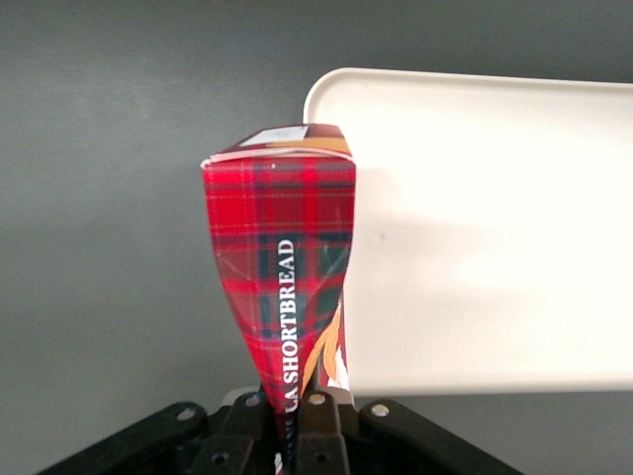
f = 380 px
I'd like the distance from the camera to the surface at [517, 387]. Reply in plain English.
Answer: The depth of the surface at [517, 387] is 14.1 inches.
Let me know the depth of the surface at [202, 320]. Reply in plain English.
Answer: The distance from the camera to the surface at [202, 320] is 12.6 inches.
which one closer to camera, the surface at [272, 447] or the surface at [359, 274]? Reply in plain English.
Answer: Weighing the surface at [272, 447] against the surface at [359, 274] for camera distance, the nearer is the surface at [272, 447].
Depth check: is the surface at [412, 311] in front of the surface at [302, 164] from the camera's point of view? True or false?
Answer: false
how about the surface at [372, 253], is it farther than 20 inches from the camera
True or false?
Answer: false
Could you tell me how far apart the surface at [412, 311] and the surface at [517, 387] really are? Reply in plain English.
Answer: The surface at [412, 311] and the surface at [517, 387] are 5.2 inches apart.
